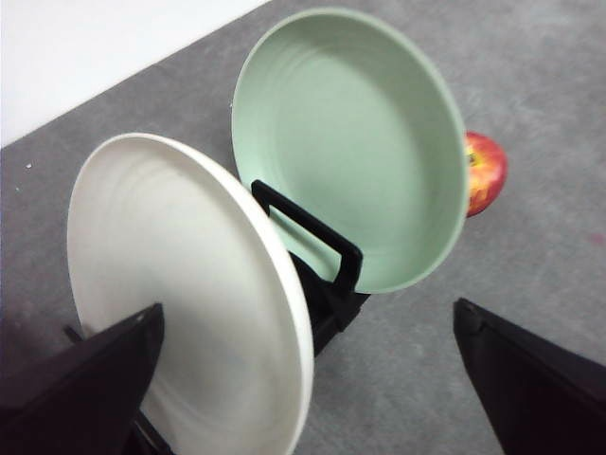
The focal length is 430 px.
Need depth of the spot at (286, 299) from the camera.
19.1cm

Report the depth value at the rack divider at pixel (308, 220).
31.7cm

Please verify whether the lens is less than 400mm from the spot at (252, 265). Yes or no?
yes

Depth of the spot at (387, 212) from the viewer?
31.1cm

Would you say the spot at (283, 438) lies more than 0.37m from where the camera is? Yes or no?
no

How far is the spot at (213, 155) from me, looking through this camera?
46.2cm

